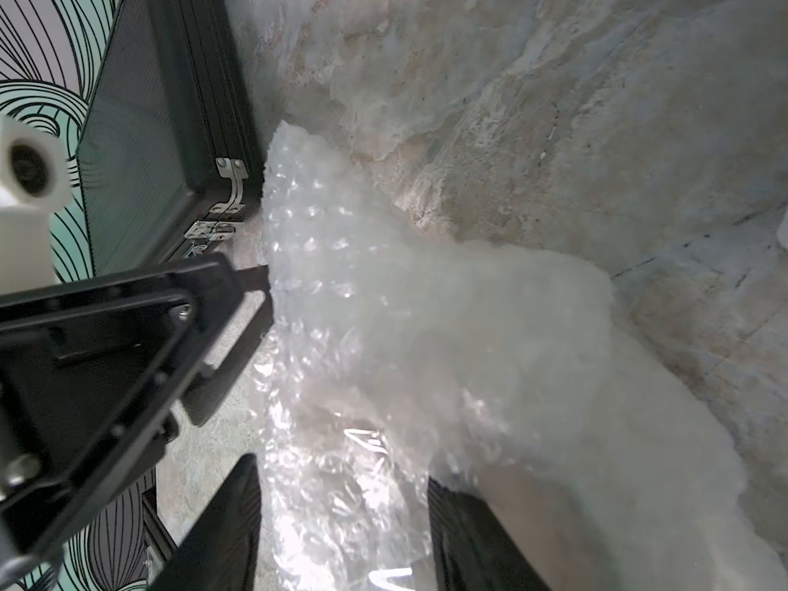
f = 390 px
In the photo, the black case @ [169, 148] is found to the left of the gripper.
To bring the jaws onto the black case vertically in the wrist view, the gripper should travel 0.026 m up.
The approach depth from the fingertips to the black case is about 0.219 m.
